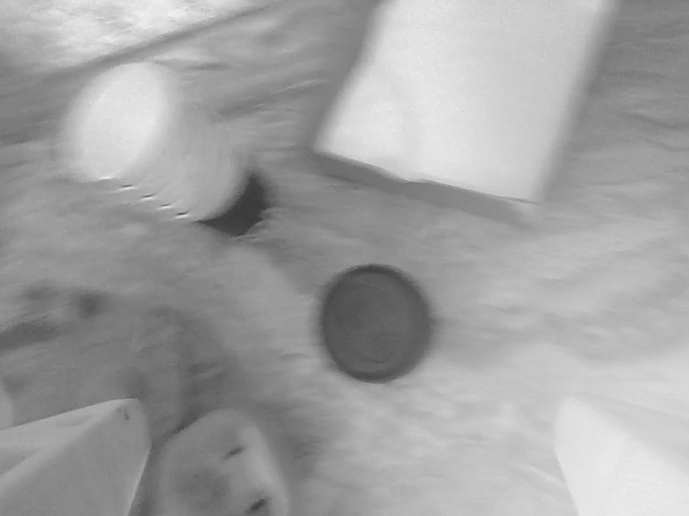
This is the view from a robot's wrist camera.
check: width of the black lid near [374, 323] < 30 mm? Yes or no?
no

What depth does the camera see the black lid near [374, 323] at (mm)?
Close to 299 mm.

